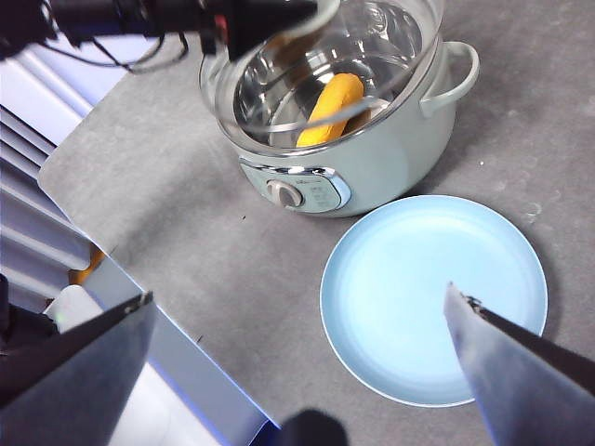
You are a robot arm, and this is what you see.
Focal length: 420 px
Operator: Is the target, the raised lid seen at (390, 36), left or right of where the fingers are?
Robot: Right.
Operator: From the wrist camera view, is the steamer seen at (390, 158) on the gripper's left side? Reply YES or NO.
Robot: NO.
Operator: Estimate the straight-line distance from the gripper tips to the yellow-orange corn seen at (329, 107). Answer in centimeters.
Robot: 35.5 cm.
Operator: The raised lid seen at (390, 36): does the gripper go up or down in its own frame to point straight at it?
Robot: Up.
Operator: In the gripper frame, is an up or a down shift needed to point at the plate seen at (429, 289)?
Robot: Down.
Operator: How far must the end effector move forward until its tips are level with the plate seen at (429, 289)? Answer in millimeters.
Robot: 237 mm.
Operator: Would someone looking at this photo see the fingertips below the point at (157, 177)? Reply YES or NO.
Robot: YES.
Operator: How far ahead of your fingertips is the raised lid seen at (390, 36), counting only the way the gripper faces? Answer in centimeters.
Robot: 39.0 cm.
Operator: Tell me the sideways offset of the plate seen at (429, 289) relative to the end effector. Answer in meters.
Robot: Right by 0.120 m.
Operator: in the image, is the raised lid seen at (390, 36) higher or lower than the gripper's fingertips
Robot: Higher.
